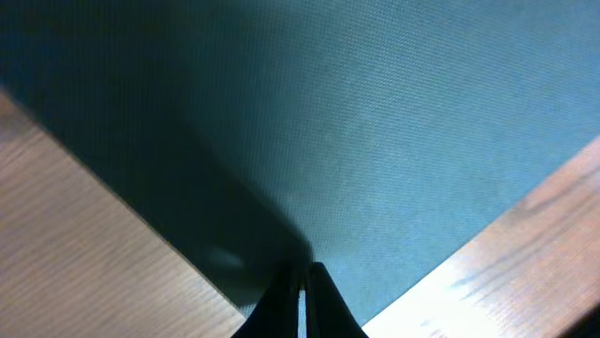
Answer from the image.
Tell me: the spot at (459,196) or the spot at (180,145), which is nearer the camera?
The spot at (180,145).
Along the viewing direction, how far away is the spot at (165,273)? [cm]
Looks like 17.1cm.
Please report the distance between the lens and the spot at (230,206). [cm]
13.6cm from the camera.
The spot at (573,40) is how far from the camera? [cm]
Roughly 14.2cm from the viewpoint.
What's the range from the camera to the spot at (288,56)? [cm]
12.9cm or so.
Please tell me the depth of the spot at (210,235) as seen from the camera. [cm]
Its depth is about 13.8cm.
